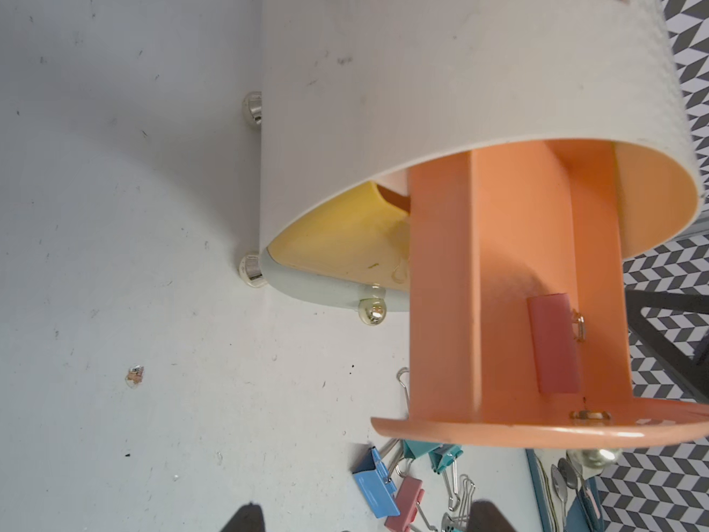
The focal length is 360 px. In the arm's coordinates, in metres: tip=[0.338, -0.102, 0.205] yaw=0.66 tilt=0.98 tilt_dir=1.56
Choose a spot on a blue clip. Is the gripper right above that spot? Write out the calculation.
Blue clip: at (370, 475)
Spot straight below the gripper: (151, 446)
Gap right in the image ≈ 0.178 m
Gap up in the image ≈ -0.035 m
Image right, in the arm's axes = (cos(yaw), sin(yaw)) = (cos(0.66), sin(0.66)) = (0.790, 0.613)
Image up, in the arm's axes = (-sin(yaw), cos(yaw)) = (-0.613, 0.790)
Move = gap right × image right + gap up × image up = 0.178 × (0.790, 0.613) + (-0.035) × (-0.613, 0.790) = (0.162, 0.081) m
New position = tip + move = (0.338, -0.102) + (0.162, 0.081) = (0.500, -0.021) m
Distance to move = √(0.162² + 0.081²) = 0.181 m
Lined up (within 0.02 m)? 0.181 ≥ 0.02, so no
